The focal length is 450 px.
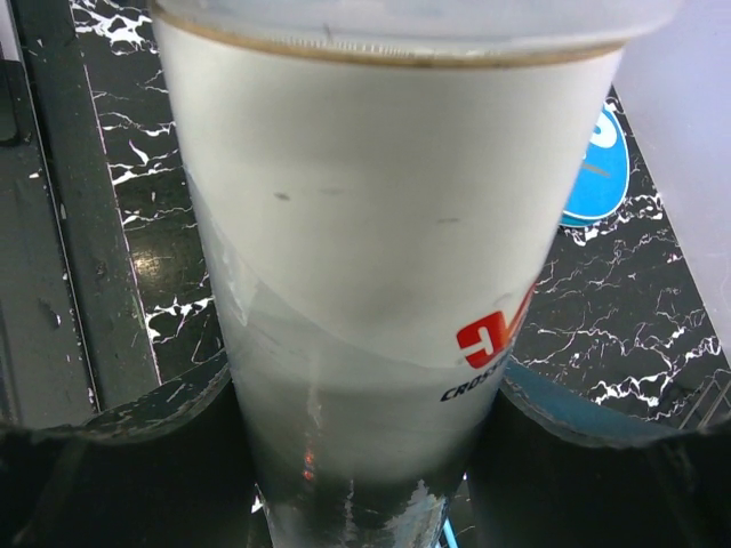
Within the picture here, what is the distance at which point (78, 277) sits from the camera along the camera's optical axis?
0.33m

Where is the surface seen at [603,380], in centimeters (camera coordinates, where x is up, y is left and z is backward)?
(-11.9, -27.2, -51.6)

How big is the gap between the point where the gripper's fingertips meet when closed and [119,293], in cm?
26.9

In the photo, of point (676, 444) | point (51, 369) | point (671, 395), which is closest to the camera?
point (676, 444)

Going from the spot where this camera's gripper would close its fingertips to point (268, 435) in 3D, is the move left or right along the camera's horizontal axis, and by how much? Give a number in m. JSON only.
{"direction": "left", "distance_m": 0.017}

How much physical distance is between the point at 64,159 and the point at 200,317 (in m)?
0.16

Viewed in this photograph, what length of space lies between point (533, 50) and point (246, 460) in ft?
0.35

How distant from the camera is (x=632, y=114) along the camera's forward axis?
674 mm

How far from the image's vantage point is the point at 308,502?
0.302 feet

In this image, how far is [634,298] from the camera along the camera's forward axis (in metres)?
0.58

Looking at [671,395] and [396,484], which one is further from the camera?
[671,395]

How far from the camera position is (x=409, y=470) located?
0.08 m

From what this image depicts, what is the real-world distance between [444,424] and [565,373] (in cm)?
47.1

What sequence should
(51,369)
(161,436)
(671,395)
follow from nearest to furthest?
(161,436)
(51,369)
(671,395)

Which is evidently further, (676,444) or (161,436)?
(161,436)

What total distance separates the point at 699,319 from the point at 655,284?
9.5cm

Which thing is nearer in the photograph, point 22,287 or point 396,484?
point 396,484

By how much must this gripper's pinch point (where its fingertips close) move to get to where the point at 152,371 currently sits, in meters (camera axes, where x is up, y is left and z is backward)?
(-0.050, 0.161, -0.183)

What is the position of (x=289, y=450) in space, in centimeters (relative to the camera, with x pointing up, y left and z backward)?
(-3.2, 1.5, -8.3)

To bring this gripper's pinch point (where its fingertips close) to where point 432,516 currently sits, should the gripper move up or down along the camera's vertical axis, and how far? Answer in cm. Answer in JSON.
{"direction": "down", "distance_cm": 3.6}

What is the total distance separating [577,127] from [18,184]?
1.281 feet

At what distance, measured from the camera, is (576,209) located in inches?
21.03

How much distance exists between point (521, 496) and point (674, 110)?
2.382 feet

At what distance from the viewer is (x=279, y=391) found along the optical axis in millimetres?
74

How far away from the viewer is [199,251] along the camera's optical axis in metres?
0.36

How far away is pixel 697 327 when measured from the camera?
2.023 feet

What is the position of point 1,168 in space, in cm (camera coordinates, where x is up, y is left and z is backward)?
(8.0, 26.6, -31.9)
